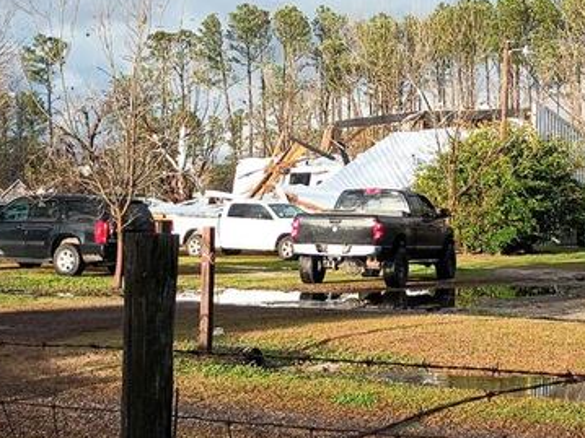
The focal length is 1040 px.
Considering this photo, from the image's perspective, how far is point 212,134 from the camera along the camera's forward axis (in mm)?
52494

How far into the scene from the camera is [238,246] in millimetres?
31330

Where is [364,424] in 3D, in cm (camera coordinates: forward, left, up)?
(787, -54, -156)

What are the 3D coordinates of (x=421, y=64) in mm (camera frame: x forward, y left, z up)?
(48449, -6005, 7219)

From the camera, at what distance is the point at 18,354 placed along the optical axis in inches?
449

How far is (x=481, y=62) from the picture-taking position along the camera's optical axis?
57.1 metres

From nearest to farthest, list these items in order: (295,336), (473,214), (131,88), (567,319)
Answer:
(295,336), (567,319), (131,88), (473,214)

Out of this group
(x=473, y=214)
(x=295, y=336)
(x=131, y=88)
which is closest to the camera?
(x=295, y=336)

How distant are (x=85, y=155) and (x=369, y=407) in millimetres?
13933

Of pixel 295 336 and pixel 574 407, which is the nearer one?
pixel 574 407

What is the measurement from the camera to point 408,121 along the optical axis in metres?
45.9

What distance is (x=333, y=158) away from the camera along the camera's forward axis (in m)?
44.4

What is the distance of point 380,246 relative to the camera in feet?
65.0

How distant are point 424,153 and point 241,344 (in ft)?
94.9

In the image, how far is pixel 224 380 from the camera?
32.1ft

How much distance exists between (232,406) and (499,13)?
6161 centimetres

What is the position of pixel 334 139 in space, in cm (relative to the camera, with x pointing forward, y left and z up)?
(4952, -202, 380)

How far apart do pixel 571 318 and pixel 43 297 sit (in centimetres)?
888

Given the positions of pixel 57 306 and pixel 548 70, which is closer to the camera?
pixel 57 306

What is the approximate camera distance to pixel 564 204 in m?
38.0

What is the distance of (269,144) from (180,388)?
5860cm

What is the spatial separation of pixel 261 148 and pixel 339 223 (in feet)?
162

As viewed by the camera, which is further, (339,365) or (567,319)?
(567,319)
